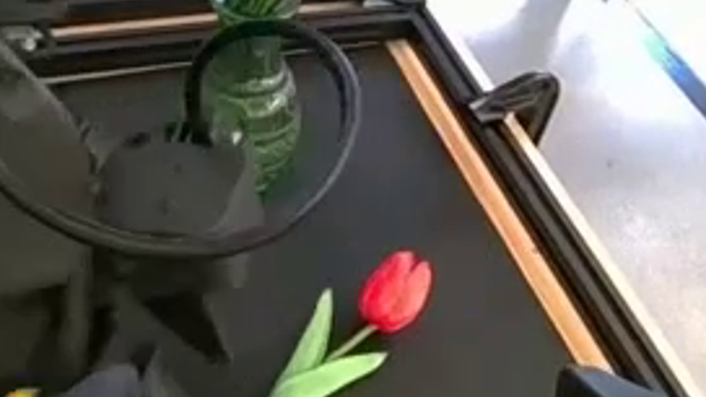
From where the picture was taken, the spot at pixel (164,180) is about 0.294 metres away.
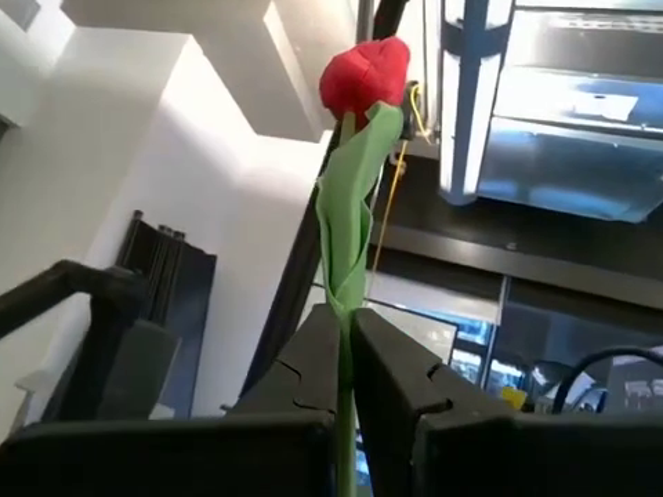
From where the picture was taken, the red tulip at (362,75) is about 0.114 metres away.
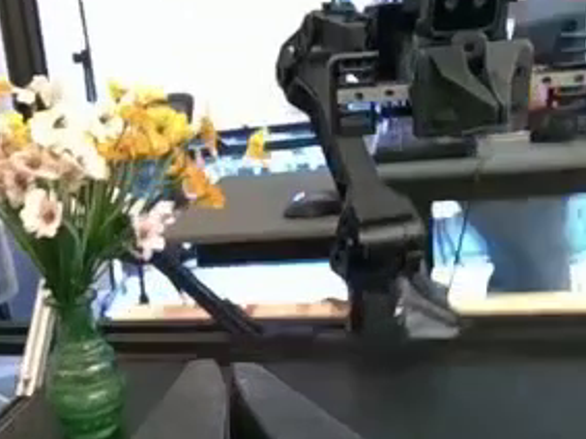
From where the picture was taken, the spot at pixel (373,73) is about 0.502 metres away.
